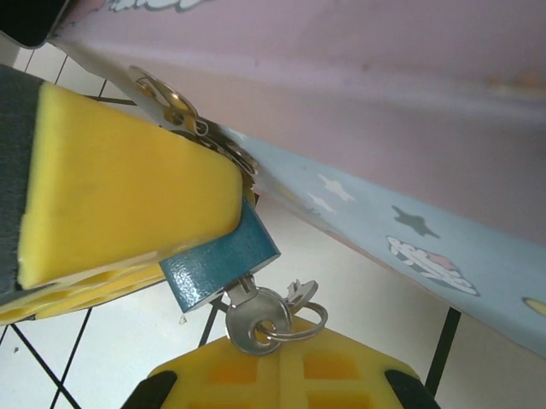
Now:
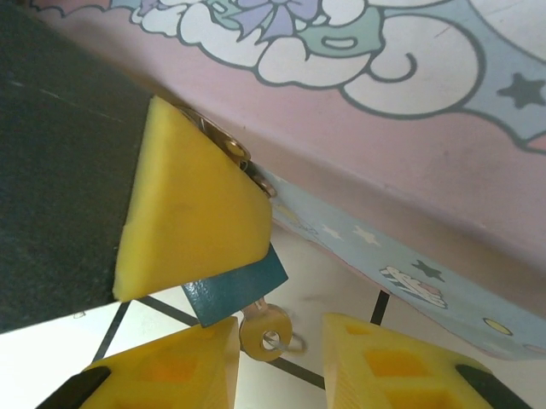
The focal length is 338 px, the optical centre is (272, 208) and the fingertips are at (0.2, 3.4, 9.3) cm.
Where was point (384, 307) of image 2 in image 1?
[453, 332]
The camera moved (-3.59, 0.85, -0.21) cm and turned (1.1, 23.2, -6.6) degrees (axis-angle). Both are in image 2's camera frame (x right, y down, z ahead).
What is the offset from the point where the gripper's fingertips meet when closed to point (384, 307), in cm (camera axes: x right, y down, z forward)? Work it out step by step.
Same point in image 1: (453, 332)
Lens distortion: small
Without the rotation = (453, 332) rotated by (-1.1, -23.2, 6.6) degrees = (289, 336)
Disparity in x = 289 - 384 = -95 px
Pixels from centre = 289 - 272 = 17 px
Depth = (focal length * move right - pixels from centre * move ahead) / disparity = (338 * (-3.59) - 17 * (-0.21)) / (-95) = (-1213.42 - (-3.57)) / (-95) = -1209.85 / (-95) = 12.7 cm
Right of the camera = (x - centre x) * depth / focal length = (384 - 272) * 12.7 / 338 = 4.2 cm
Down from the camera = (y - centre y) * depth / focal length = (307 - 208) * 12.7 / 338 = 3.7 cm
From the fingertips = (right, down, depth) - fingertips = (4.2, 3.7, 12.7) - (0.2, 3.4, 9.3) = (4.0, 0.3, 3.4) cm
Between the fingers? no
